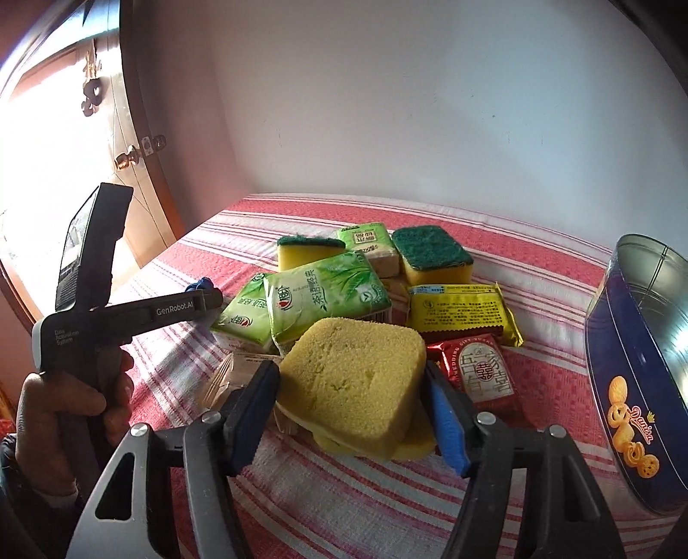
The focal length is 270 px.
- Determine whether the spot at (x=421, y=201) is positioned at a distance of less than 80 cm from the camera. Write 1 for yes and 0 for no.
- 1
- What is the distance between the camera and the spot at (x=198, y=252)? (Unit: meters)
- approx. 0.349 m
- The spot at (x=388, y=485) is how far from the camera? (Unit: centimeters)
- approx. 11.1 cm
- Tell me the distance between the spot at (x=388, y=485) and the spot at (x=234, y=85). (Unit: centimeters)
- approx. 64.9 cm
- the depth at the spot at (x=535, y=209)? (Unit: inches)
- approx. 11.1 in
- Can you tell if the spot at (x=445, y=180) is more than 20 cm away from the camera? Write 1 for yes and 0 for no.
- 1
